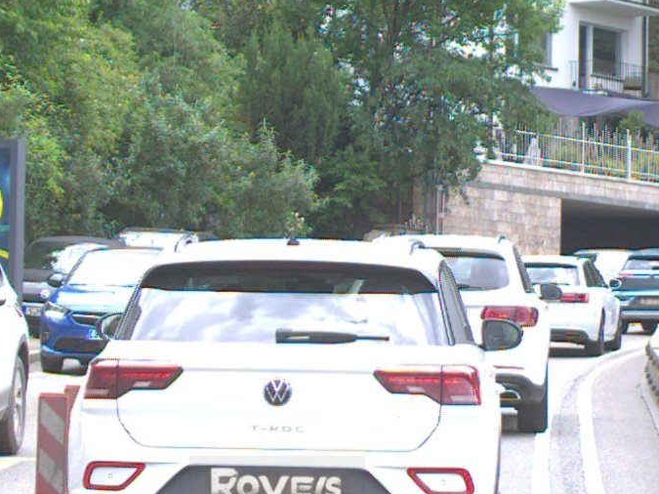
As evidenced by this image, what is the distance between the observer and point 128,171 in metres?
53.8

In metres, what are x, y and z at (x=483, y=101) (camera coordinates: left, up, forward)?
(-3.40, 3.21, 73.86)

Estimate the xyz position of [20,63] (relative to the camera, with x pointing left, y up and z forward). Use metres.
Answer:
(4.76, 2.80, 51.58)

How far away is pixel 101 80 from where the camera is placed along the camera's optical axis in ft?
179

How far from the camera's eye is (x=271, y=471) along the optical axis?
12685 mm

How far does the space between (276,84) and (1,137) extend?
2035 centimetres

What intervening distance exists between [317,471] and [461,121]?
6180cm

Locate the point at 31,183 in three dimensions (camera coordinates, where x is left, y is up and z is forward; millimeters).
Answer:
(3984, 850, 44761)

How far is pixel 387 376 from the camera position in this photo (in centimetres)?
1275

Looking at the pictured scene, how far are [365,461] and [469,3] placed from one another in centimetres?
6305

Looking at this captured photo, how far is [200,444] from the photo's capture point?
41.8ft

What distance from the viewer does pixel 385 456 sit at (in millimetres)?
12720

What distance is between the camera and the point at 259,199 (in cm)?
6548

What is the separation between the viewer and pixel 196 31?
65173 millimetres

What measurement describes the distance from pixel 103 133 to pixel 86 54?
387 centimetres

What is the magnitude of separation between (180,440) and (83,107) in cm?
4211

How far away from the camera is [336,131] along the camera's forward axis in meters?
67.8
